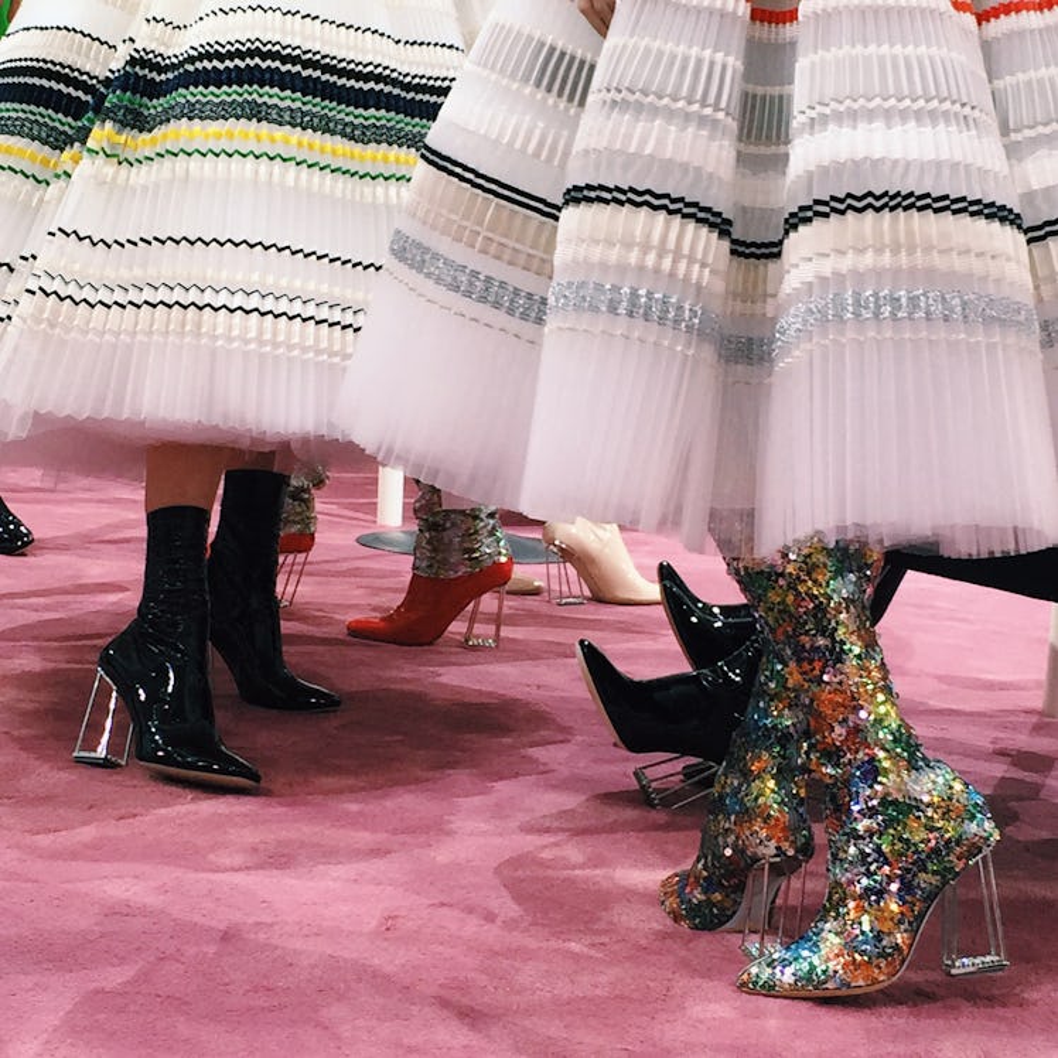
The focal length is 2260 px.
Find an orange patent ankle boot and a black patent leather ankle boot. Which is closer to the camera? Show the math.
Orange patent ankle boot: pixel (446, 576), depth ~ 310.4 cm
Black patent leather ankle boot: pixel (174, 659), depth ~ 224.1 cm
Depths: 224.1 < 310.4
Answer: black patent leather ankle boot
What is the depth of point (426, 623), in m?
3.15
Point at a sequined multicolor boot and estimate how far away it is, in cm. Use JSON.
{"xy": [862, 778], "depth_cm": 175.2}
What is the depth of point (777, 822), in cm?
181.8
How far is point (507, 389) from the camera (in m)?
1.82
